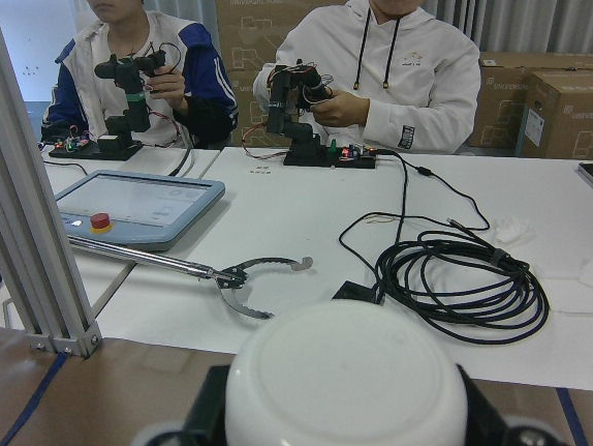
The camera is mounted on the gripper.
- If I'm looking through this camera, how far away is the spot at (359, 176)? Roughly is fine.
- 978 millimeters
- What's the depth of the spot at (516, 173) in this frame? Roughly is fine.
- 964 millimeters
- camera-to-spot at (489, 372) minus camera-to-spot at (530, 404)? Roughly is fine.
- 128 millimeters
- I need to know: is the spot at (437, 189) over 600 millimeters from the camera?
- yes
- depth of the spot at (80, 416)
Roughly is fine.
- 428 millimeters
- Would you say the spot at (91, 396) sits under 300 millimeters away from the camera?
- no
